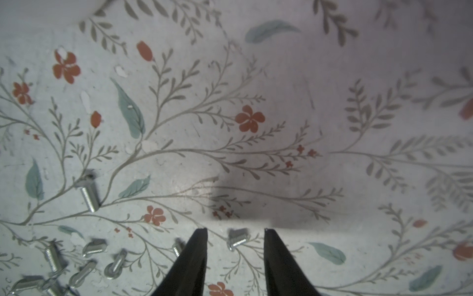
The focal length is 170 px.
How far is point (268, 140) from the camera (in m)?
0.090
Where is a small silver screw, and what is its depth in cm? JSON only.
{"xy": [112, 271], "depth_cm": 12.2}
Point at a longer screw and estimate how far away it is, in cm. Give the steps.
Location: (51, 256)
Opposite edges: (45, 247), (59, 275)
Size in pixels = √((59 - 45)² + (275 - 247)²) = 31 px
Physical size ≈ 2.4 cm
Distance from the camera = focal length · physical size / size in pixels = 170 · 2.4 / 31 = 13.2 cm
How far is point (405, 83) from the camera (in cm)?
7.6
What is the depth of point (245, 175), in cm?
9.8
